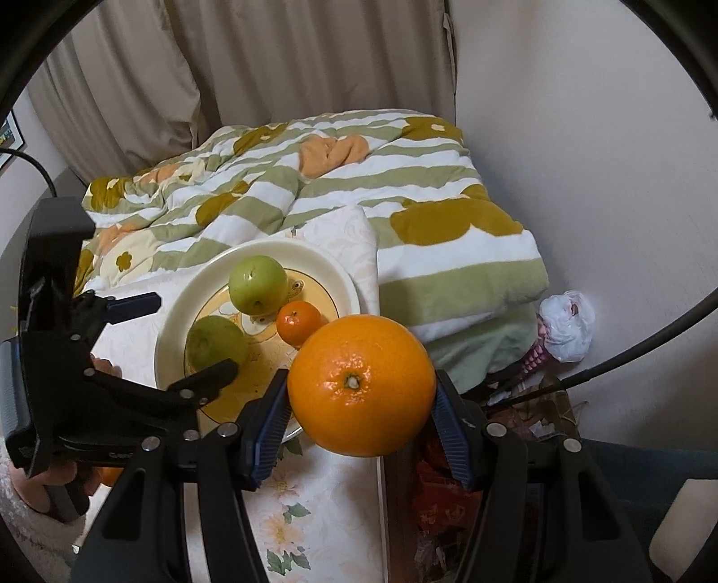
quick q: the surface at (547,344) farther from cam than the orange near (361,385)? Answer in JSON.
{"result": true}
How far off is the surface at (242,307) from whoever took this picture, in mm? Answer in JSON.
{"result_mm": 221}
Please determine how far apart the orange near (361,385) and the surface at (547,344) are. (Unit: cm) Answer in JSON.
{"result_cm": 59}
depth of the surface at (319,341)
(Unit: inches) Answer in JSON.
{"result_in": 4}
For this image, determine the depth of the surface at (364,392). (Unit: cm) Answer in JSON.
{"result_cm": 9}
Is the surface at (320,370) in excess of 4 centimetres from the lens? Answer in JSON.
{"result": true}
